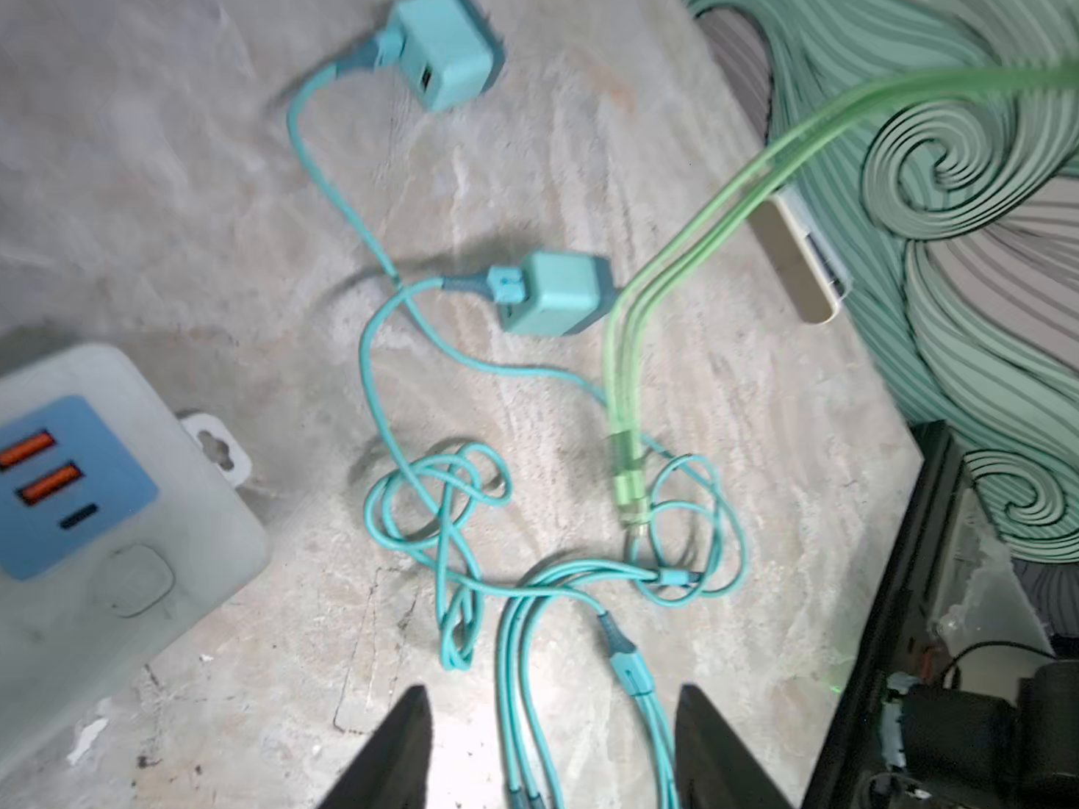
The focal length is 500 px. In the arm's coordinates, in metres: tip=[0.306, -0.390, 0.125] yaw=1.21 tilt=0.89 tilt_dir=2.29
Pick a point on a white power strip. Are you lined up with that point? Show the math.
White power strip: at (51, 521)
Spot straight below the gripper: (391, 647)
Offset right in the picture ≈ -0.097 m
Offset up in the picture ≈ 0.037 m
Picture right, in the arm's axes = (cos(yaw), sin(yaw)) = (cos(1.21), sin(1.21)) = (0.353, 0.936)
Picture up, in the arm's axes = (-sin(yaw), cos(yaw)) = (-0.936, 0.353)
Move = offset right * picture right + offset up * picture up = -0.097 * (0.353, 0.936) + 0.037 * (-0.936, 0.353) = (-0.069, -0.078) m
Target = tip + move = (0.306, -0.390) + (-0.069, -0.078) = (0.237, -0.468) m
Distance to move = sqrt((-0.069)^2 + (-0.078)^2) = 0.104 m
Lined up (within 0.02 m)? 0.104 >= 0.02, so no
